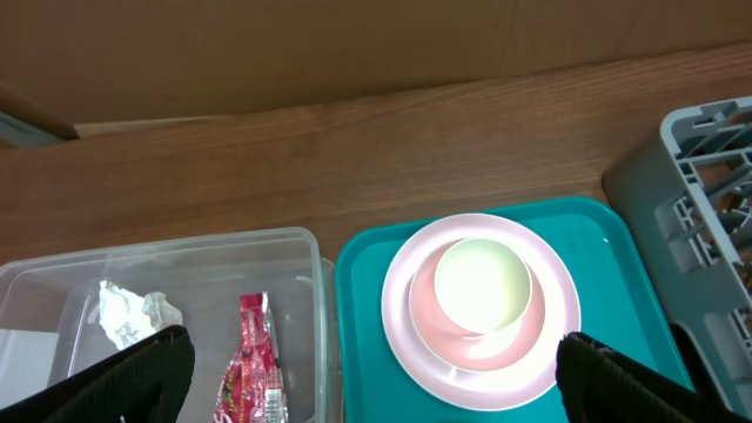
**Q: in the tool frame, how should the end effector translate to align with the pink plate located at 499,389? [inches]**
4.4in to the right, 8.7in down

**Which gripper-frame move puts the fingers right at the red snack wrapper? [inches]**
4.6in to the left, 9.6in down, 6.7in forward

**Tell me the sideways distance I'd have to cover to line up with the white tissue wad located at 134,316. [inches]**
9.1in to the left

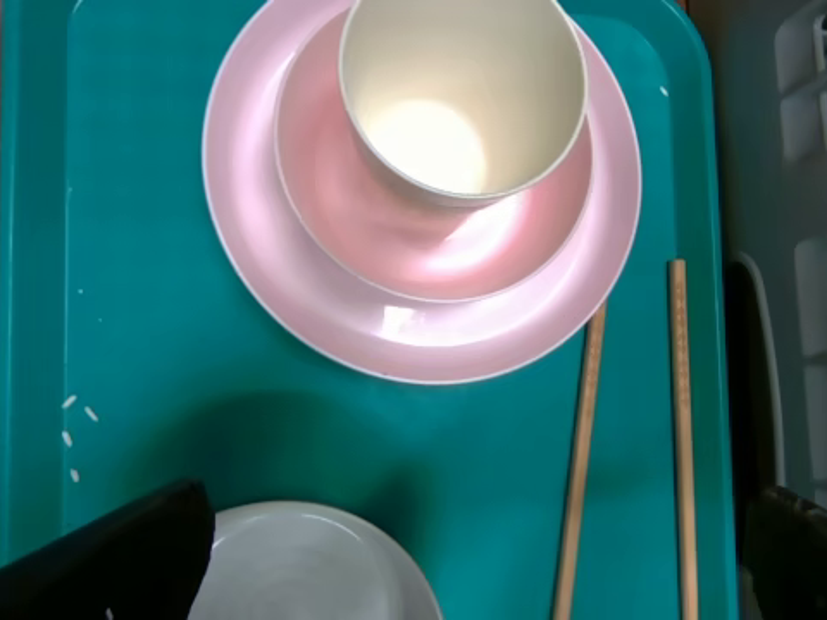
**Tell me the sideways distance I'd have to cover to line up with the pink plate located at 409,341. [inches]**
1.2in to the left

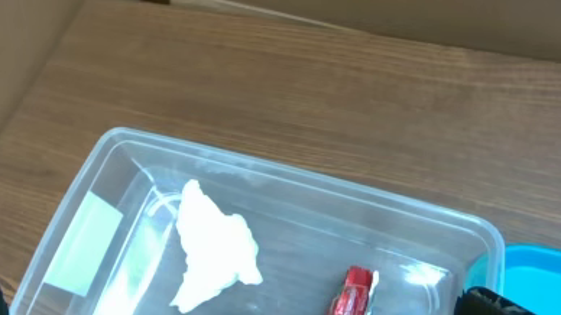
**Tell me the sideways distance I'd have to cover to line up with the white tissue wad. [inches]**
0.5in to the left

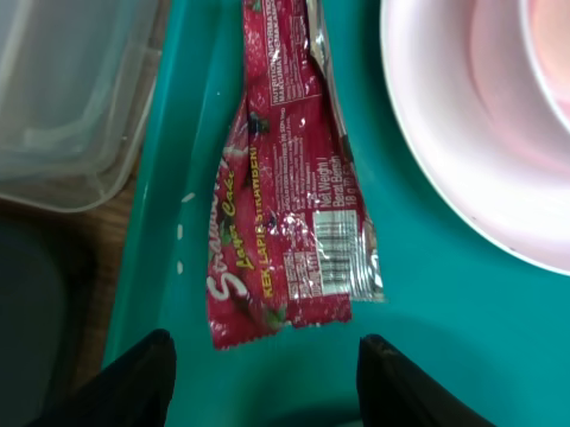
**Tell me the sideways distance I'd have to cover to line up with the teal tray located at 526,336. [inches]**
4.5in to the right

